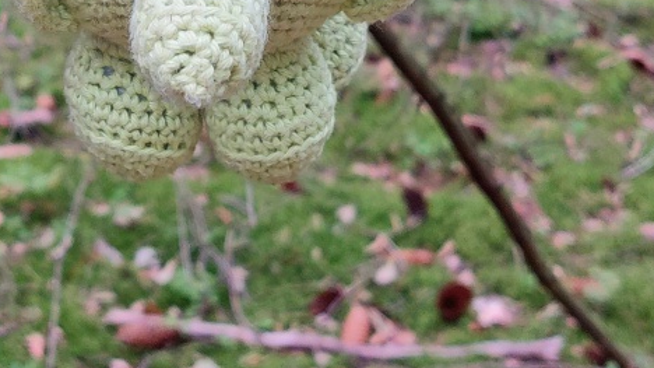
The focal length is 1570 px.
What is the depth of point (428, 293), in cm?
118.1
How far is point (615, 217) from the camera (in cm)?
125.7
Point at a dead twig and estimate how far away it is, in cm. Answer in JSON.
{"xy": [343, 347], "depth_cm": 113.3}
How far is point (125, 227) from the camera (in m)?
1.256
